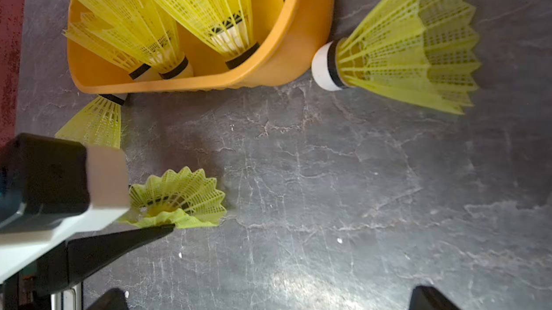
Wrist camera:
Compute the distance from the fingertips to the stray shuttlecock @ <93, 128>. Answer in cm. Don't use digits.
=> Twenty-eight centimetres.
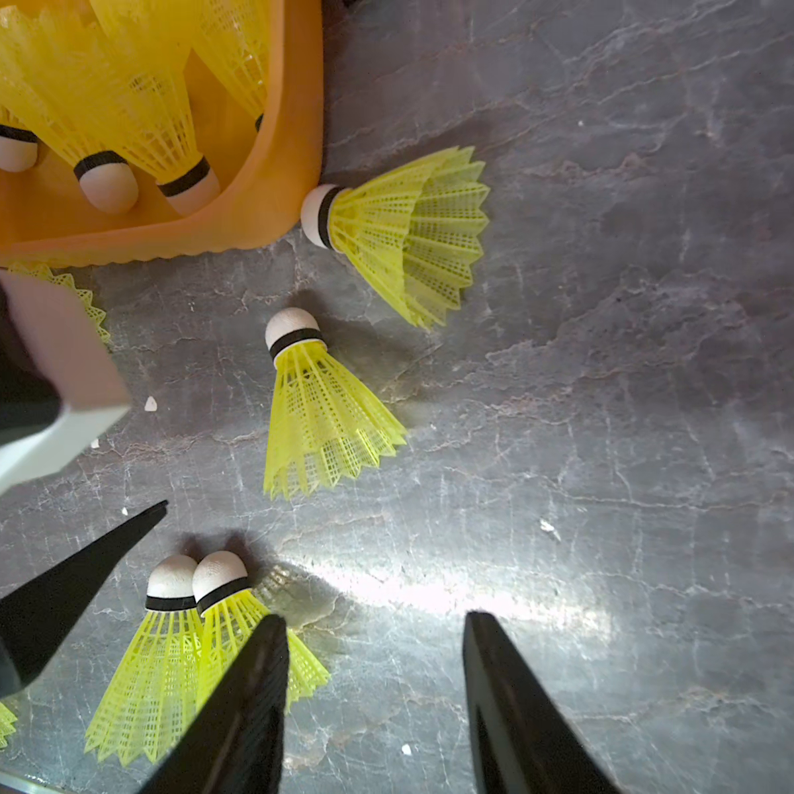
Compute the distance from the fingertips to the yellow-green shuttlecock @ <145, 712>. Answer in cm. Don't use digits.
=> Eighteen centimetres.
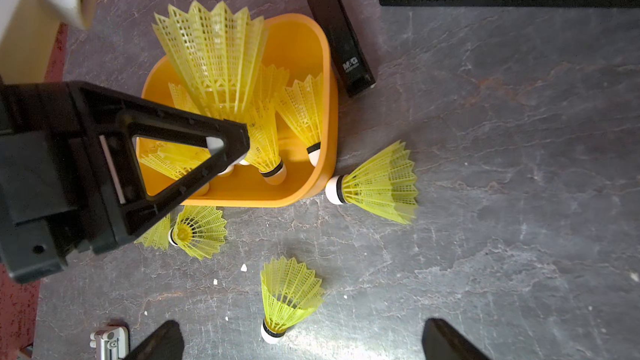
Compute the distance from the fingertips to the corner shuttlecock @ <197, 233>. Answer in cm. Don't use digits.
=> Twenty-eight centimetres.
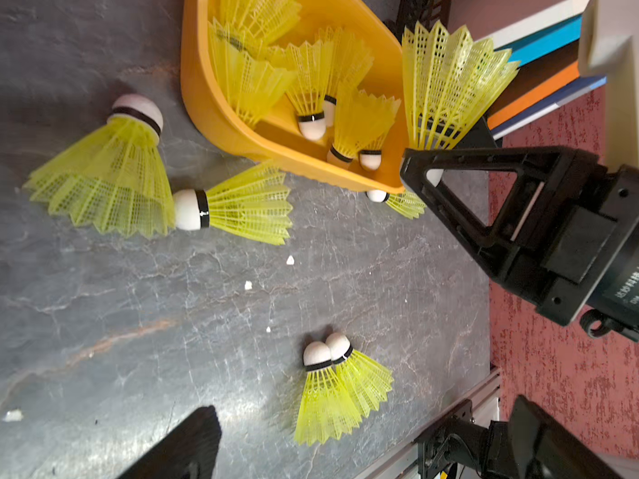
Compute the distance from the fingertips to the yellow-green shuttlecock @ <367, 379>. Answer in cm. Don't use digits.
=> Twenty-four centimetres.
